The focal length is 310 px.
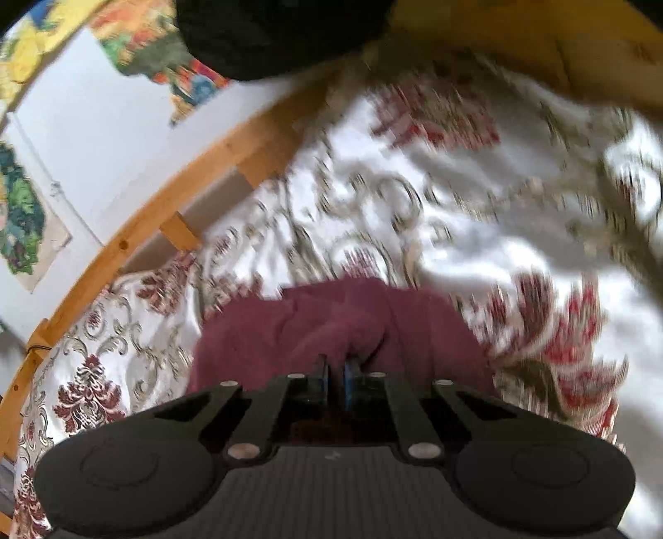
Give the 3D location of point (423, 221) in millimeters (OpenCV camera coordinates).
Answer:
(73, -57, 246)

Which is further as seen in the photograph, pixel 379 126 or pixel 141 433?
pixel 379 126

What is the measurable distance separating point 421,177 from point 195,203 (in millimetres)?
422

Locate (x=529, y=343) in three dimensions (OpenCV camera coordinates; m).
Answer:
(0.107, 0.029, 0.144)

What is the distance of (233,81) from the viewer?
1.506ft

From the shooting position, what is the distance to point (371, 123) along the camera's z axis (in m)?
0.31

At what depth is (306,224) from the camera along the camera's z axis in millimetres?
350

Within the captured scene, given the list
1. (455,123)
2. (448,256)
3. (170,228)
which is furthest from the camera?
(170,228)

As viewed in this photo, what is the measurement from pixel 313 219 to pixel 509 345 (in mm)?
257

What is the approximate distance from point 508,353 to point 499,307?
3.1 cm

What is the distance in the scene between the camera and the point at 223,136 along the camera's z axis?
457 millimetres

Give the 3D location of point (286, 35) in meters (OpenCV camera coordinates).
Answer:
(-0.047, -0.245, 0.219)

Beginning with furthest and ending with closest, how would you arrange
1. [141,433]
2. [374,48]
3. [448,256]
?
1. [374,48]
2. [448,256]
3. [141,433]

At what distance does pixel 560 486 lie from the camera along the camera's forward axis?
0.04m

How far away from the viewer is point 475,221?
22.0 cm

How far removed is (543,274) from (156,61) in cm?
67.3

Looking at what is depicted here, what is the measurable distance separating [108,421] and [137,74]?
2.057 ft

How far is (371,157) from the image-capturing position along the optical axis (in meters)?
0.30

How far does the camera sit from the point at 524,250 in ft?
0.55

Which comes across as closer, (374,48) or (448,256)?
(448,256)

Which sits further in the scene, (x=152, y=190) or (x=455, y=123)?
(x=152, y=190)

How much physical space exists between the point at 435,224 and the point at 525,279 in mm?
97

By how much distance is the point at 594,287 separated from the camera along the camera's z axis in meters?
0.12
